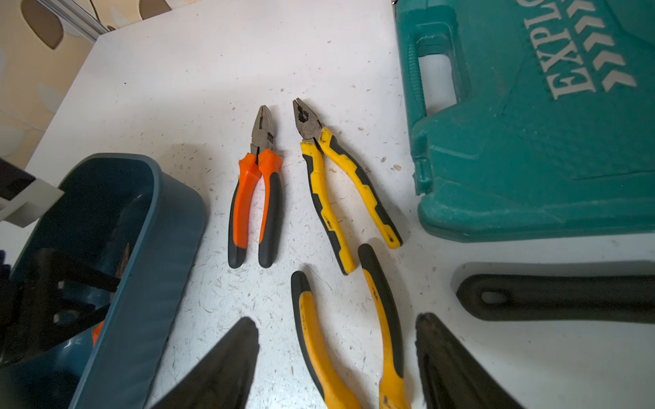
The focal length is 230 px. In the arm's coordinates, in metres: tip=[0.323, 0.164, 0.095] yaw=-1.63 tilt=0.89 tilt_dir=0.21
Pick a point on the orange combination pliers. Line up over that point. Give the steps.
Orange combination pliers: at (260, 162)
Where the gripper would land: (375, 319)
Error right in the image: about -0.102 m
Error up in the image: about 0.130 m
Image right, in the arm's axes = (cos(yaw), sin(yaw)) = (cos(-1.63), sin(-1.63)) = (-0.059, -0.998)
Image up, in the arm's axes = (-sin(yaw), cos(yaw)) = (0.998, -0.059)
Move = error right * image right + error up * image up = -0.102 * (-0.059, -0.998) + 0.130 * (0.998, -0.059) = (0.136, 0.094) m
Target = tip + move = (0.323, 0.164) + (0.136, 0.094) = (0.459, 0.258) m
Length of the move = sqrt(0.136^2 + 0.094^2) = 0.165 m
Lined up before moving (within 0.02 m)? 0.165 >= 0.02, so no
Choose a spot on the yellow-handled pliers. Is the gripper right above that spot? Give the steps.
Yellow-handled pliers: at (319, 141)
Where the gripper would land: (375, 319)
Error right in the image: about -0.042 m
Error up in the image: about 0.145 m
Image right, in the arm's axes = (cos(yaw), sin(yaw)) = (cos(-1.63), sin(-1.63)) = (-0.059, -0.998)
Image up, in the arm's axes = (-sin(yaw), cos(yaw)) = (0.998, -0.059)
Move = error right * image right + error up * image up = -0.042 * (-0.059, -0.998) + 0.145 * (0.998, -0.059) = (0.147, 0.033) m
Target = tip + move = (0.323, 0.164) + (0.147, 0.033) = (0.470, 0.197) m
Length of the move = sqrt(0.147^2 + 0.033^2) = 0.151 m
Lined up (within 0.02 m)? 0.151 >= 0.02, so no
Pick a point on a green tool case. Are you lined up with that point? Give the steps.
Green tool case: at (535, 158)
Where the gripper would land: (375, 319)
Error right in the image: about 0.099 m
Error up in the image: about 0.079 m
Image right, in the arm's axes = (cos(yaw), sin(yaw)) = (cos(-1.63), sin(-1.63)) = (-0.059, -0.998)
Image up, in the arm's axes = (-sin(yaw), cos(yaw)) = (0.998, -0.059)
Move = error right * image right + error up * image up = 0.099 * (-0.059, -0.998) + 0.079 * (0.998, -0.059) = (0.073, -0.103) m
Target = tip + move = (0.323, 0.164) + (0.073, -0.103) = (0.396, 0.061) m
Length of the move = sqrt(0.073^2 + (-0.103)^2) = 0.126 m
Lined up (within 0.02 m)? 0.126 >= 0.02, so no
